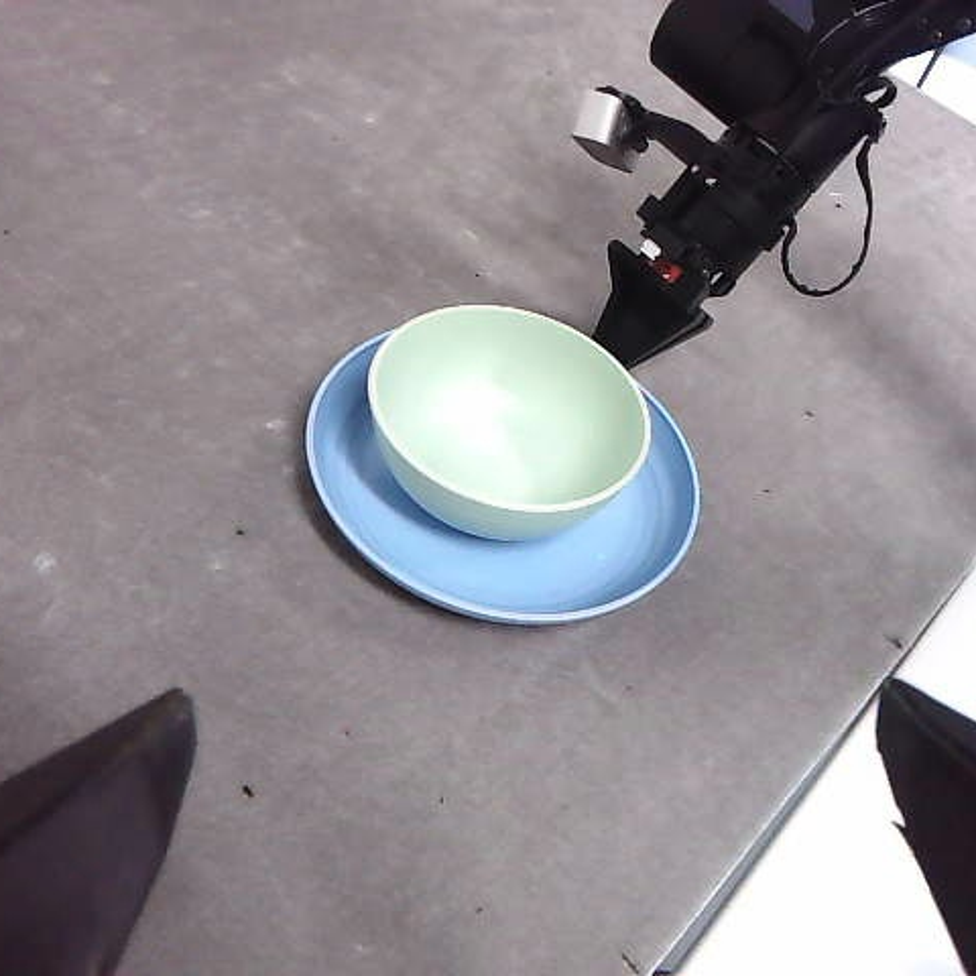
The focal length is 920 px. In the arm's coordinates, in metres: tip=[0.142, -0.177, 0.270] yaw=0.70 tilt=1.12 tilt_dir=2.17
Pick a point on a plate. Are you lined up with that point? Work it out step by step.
Plate: pixel (486, 580)
Where the gripper would land, going straight down: below the picture
Error right in the picture ≈ 0.020 m
Error up in the picture ≈ 0.203 m
Picture right, in the arm's axes = (cos(yaw), sin(yaw)) = (cos(0.70), sin(0.70)) = (0.765, 0.644)
Picture up, in the arm's axes = (-sin(yaw), cos(yaw)) = (-0.644, 0.765)
Move = error right × picture right + error up × picture up = 0.020 × (0.765, 0.644) + 0.203 × (-0.644, 0.765) = (-0.115, 0.168) m
New position = tip + move = (0.142, -0.177) + (-0.115, 0.168) = (0.027, -0.009) m
Length of the move = √((-0.115)² + 0.168²) = 0.204 m
Lined up (within 0.02 m)? 0.204 ≥ 0.02, so no
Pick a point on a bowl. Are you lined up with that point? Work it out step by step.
Bowl: pixel (507, 407)
Where the gripper would land, going straight down: below the picture
Error right in the picture ≈ 0.025 m
Error up in the picture ≈ 0.311 m
Picture right, in the arm's axes = (cos(yaw), sin(yaw)) = (cos(0.70), sin(0.70)) = (0.765, 0.644)
Picture up, in the arm's axes = (-sin(yaw), cos(yaw)) = (-0.644, 0.765)
Move = error right × picture right + error up × picture up = 0.025 × (0.765, 0.644) + 0.311 × (-0.644, 0.765) = (-0.181, 0.254) m
New position = tip + move = (0.142, -0.177) + (-0.181, 0.254) = (-0.039, 0.077) m
Length of the move = √((-0.181)² + 0.254²) = 0.312 m
Lined up (within 0.02 m)? 0.312 ≥ 0.02, so no
